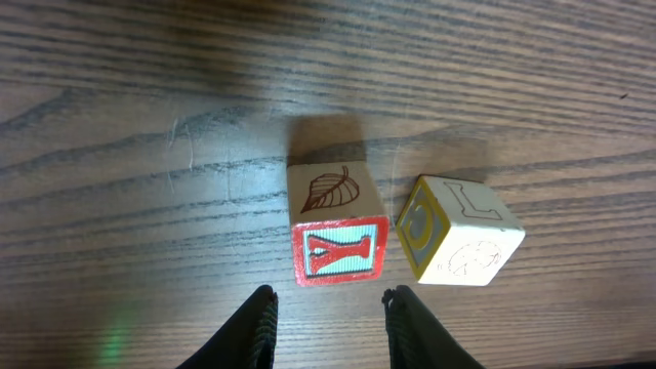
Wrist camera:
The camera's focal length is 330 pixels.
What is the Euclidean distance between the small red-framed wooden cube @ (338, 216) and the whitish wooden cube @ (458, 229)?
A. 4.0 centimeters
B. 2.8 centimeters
A
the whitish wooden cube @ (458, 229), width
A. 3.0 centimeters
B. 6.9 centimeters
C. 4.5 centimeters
C
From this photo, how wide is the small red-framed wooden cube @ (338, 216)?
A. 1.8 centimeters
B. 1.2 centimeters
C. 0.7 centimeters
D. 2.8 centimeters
D
